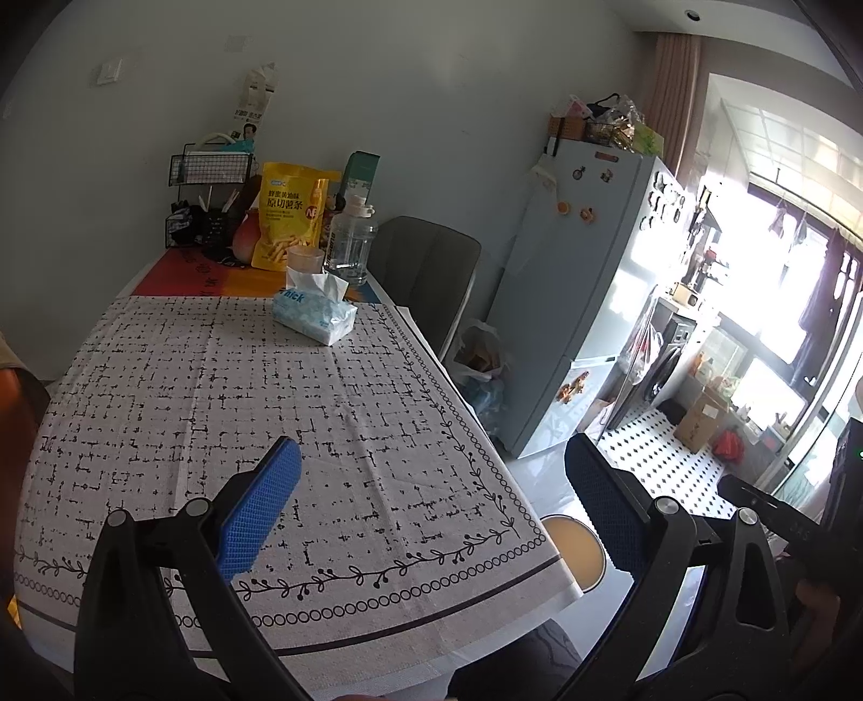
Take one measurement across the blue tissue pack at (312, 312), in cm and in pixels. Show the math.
Real size ≈ 12.0 cm
Edges: (302, 334), (331, 275)
Size in pixels = √((331 − 302)² + (334 − 275)²) = 66 px
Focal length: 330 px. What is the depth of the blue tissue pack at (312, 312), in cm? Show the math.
Distance from the camera = focal length × real size ÷ size in pixels = 330 × 12.0 ÷ 66 = 60.0 cm
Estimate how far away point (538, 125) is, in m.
1.186
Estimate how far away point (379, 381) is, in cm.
53.9
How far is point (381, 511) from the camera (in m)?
0.331
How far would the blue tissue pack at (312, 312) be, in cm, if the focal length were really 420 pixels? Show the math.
Distance from the camera = focal length × real size ÷ size in pixels = 420 × 12.0 ÷ 66 = 76.4 cm
